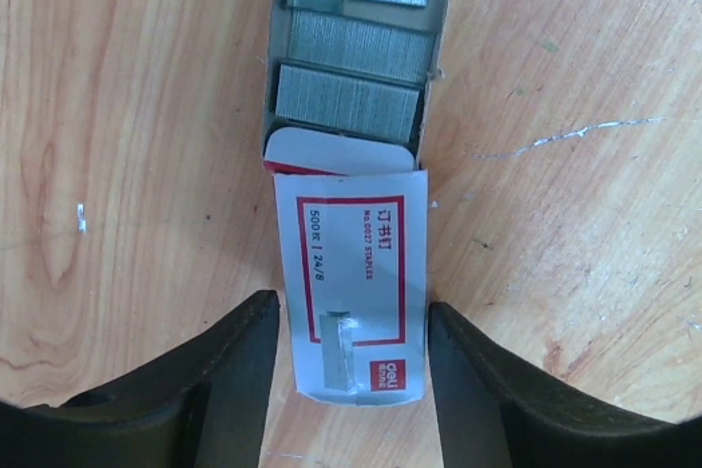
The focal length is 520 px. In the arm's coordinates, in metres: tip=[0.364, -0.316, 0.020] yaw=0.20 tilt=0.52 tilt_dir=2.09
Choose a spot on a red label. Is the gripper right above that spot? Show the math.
Red label: at (388, 373)
Spot straight below the gripper: (350, 306)
Gap right in the picture ≈ 0.012 m
Gap up in the picture ≈ -0.016 m
Picture right, in the arm's axes = (cos(yaw), sin(yaw)) = (cos(0.20), sin(0.20)) = (0.980, 0.199)
Picture up, in the arm's axes = (-sin(yaw), cos(yaw)) = (-0.199, 0.980)
Move = gap right * picture right + gap up * picture up = 0.012 * (0.980, 0.199) + (-0.016) * (-0.199, 0.980) = (0.015, -0.013) m
New position = tip + move = (0.364, -0.316) + (0.015, -0.013) = (0.379, -0.329) m
Length of the move = sqrt(0.015^2 + (-0.013)^2) = 0.01985 m
Lined up (within 0.02 m)? 0.01985 < 0.02, so yes
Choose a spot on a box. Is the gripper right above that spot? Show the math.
Box: at (359, 12)
Spot straight below the gripper: (350, 306)
Gap right in the picture ≈ 0.001 m
Gap up in the picture ≈ 0.076 m
Picture right, in the arm's axes = (cos(yaw), sin(yaw)) = (cos(0.20), sin(0.20)) = (0.980, 0.199)
Picture up, in the arm's axes = (-sin(yaw), cos(yaw)) = (-0.199, 0.980)
Move = gap right * picture right + gap up * picture up = 0.001 * (0.980, 0.199) + 0.076 * (-0.199, 0.980) = (-0.014, 0.075) m
New position = tip + move = (0.364, -0.316) + (-0.014, 0.075) = (0.350, -0.241) m
Length of the move = sqrt((-0.014)^2 + 0.075^2) = 0.076 m
Lined up (within 0.02 m)? 0.076 >= 0.02, so no
